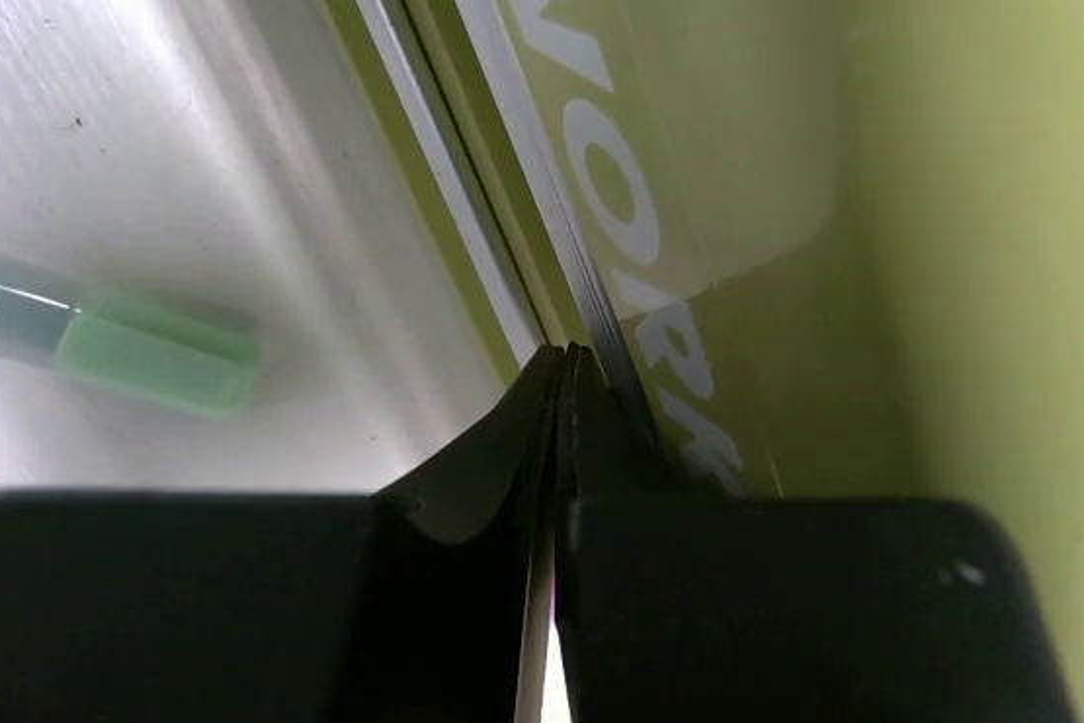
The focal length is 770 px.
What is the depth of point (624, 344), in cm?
9.6
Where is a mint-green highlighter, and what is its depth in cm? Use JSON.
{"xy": [131, 344], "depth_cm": 18.9}
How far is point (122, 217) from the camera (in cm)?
19.5
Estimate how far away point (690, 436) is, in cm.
8.9
